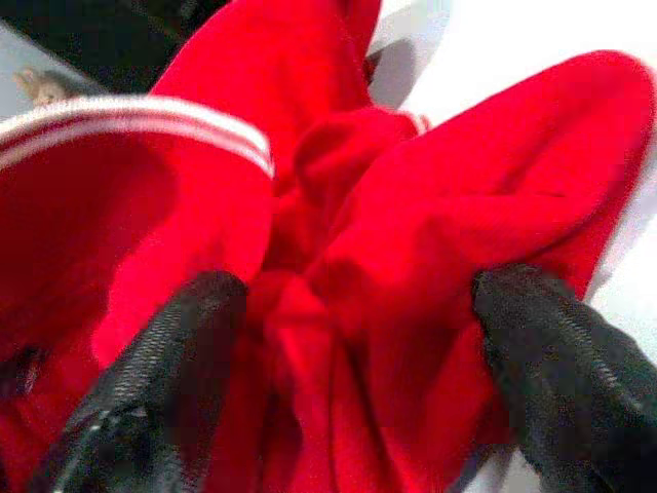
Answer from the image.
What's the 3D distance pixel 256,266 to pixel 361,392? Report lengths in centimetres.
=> Around 4.4 centimeters.
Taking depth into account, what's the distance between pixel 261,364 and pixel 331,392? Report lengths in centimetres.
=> Around 2.0 centimeters.
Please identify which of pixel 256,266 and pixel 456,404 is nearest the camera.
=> Pixel 456,404.
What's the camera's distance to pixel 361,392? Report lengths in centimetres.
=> Around 9.8 centimeters.
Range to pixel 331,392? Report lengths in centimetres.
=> Around 9.7 centimeters.
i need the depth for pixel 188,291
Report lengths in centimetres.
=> Around 8.3 centimeters.
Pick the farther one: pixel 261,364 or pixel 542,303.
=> Pixel 261,364.
